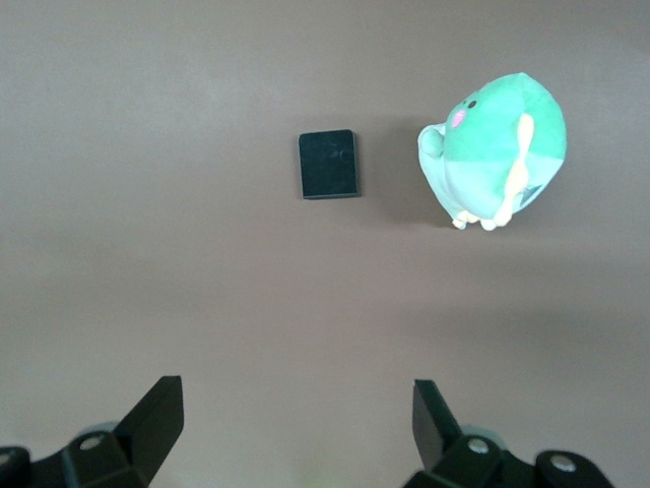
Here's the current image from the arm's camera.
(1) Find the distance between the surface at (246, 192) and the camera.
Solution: 53.5 centimetres.
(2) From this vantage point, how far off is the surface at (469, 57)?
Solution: 47.5 centimetres.
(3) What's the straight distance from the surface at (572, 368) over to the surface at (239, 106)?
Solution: 57.7 centimetres.
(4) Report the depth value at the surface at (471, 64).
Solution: 47.7 centimetres.
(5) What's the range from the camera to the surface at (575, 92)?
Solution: 47.2 centimetres.
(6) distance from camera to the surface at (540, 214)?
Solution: 50.5 centimetres.
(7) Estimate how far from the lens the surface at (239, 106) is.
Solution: 51.3 centimetres.
